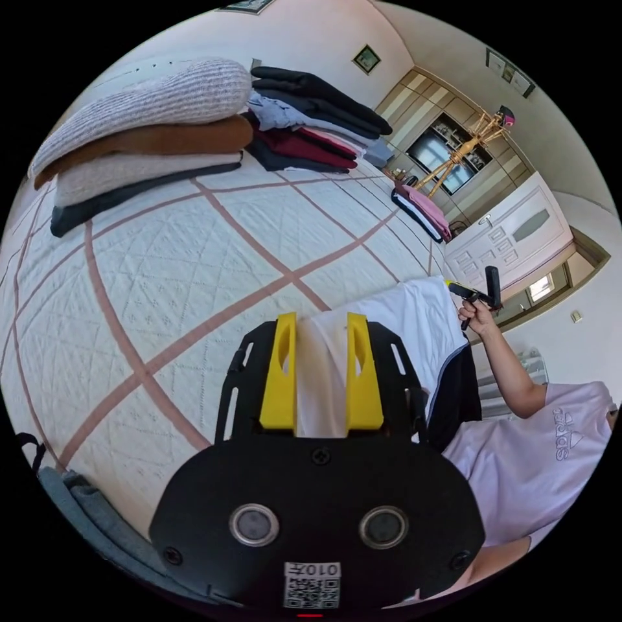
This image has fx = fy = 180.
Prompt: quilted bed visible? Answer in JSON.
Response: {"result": true}

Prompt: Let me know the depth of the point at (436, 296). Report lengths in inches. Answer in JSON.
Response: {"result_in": 14}

